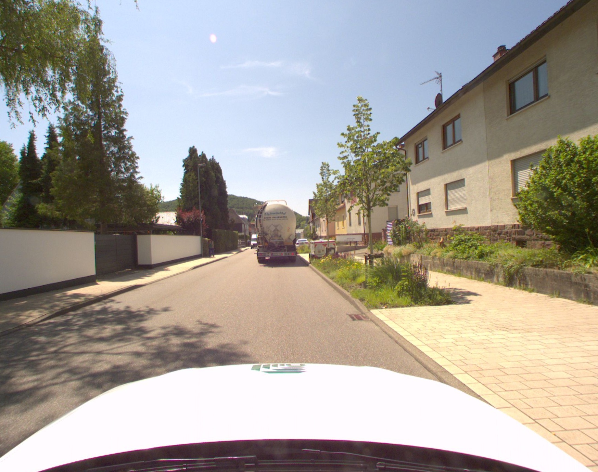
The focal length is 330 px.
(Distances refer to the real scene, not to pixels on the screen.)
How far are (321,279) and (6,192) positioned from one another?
4619cm

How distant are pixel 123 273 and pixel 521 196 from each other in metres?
15.7

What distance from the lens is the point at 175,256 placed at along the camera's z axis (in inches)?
845

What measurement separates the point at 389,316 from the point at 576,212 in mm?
4527

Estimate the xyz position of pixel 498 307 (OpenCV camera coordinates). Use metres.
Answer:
(3.69, 1.32, 6.53)

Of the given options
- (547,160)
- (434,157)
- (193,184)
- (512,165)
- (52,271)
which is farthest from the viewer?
(193,184)

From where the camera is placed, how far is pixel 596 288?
6.33 m

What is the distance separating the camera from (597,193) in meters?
7.02

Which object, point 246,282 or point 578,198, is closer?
point 578,198

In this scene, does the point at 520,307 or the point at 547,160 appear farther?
the point at 547,160

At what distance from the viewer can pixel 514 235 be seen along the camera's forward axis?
489 inches

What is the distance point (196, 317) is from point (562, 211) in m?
7.82

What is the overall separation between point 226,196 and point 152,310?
4169 cm

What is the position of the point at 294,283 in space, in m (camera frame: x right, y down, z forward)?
(-0.22, 1.63, 11.49)

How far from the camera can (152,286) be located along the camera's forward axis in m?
11.4

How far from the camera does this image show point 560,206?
7557mm

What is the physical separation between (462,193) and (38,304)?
16.4 meters

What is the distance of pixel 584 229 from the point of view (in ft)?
24.1

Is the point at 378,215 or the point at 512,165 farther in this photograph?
the point at 378,215

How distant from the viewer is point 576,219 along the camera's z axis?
735cm

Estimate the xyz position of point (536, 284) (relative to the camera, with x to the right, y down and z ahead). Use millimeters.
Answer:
(5152, 1060, 7719)

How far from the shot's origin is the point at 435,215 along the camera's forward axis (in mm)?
18308

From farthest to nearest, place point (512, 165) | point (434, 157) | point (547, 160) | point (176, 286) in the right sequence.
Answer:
1. point (434, 157)
2. point (512, 165)
3. point (176, 286)
4. point (547, 160)
